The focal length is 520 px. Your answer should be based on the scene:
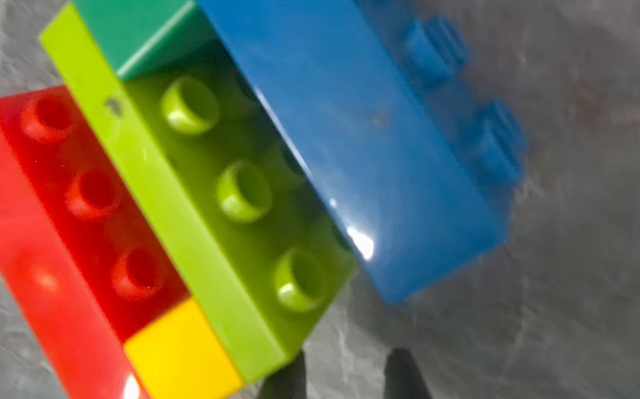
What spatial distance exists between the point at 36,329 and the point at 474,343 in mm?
81

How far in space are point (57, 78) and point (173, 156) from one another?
0.065 meters

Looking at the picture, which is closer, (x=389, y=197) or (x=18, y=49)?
(x=389, y=197)

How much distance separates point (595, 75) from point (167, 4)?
0.070 meters

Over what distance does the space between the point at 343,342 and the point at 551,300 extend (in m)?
0.044

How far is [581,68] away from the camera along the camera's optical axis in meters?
0.084

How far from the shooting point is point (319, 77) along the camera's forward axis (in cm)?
7.3

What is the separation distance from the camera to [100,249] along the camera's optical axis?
0.100m

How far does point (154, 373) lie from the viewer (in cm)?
9.4

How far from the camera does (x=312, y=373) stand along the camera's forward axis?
126 millimetres

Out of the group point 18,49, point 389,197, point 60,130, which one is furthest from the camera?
point 18,49

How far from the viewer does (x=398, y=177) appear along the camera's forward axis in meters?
0.073

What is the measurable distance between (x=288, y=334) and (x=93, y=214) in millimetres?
42

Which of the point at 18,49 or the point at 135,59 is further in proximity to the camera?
the point at 18,49

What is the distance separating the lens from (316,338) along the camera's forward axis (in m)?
0.123

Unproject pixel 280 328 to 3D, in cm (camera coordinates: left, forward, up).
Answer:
(0.6, 8.5, -1.7)

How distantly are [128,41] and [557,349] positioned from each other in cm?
9.0

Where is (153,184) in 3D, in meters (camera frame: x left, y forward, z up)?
(0.026, 0.084, 0.003)

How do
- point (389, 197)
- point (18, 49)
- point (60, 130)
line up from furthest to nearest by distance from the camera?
point (18, 49)
point (60, 130)
point (389, 197)

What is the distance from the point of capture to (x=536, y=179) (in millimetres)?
93

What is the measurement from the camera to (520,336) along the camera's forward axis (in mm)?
104

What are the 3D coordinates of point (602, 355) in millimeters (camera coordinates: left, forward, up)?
(-50, 99, -25)
